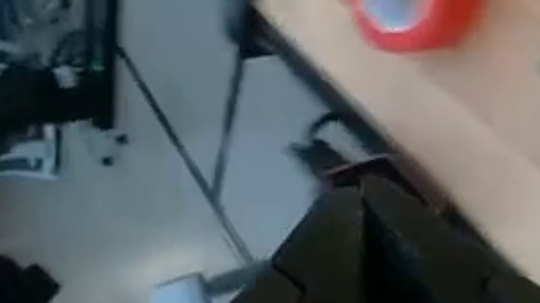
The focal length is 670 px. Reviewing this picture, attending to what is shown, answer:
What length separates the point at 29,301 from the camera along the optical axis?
55.8 centimetres

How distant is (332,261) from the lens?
0.075m

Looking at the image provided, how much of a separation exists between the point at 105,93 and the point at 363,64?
1.395 feet

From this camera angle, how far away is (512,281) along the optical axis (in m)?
0.070

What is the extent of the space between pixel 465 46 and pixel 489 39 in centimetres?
1.4

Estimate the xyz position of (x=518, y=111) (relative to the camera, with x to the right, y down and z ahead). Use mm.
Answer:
(103, -17, 271)

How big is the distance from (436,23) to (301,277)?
0.219m

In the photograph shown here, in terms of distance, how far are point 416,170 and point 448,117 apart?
31 millimetres

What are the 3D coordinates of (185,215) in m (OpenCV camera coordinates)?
(-0.318, 0.238, 2.542)

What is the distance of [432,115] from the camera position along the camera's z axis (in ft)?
1.035

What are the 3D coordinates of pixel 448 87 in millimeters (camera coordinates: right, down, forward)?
(83, -30, 302)

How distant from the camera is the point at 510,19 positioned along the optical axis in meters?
0.264

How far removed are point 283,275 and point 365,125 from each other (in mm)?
287

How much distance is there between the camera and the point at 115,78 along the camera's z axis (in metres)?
0.713

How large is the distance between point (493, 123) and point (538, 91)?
0.094 ft

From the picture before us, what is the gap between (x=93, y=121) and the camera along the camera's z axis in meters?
0.725

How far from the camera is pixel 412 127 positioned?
1.085 feet

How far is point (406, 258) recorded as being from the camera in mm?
76
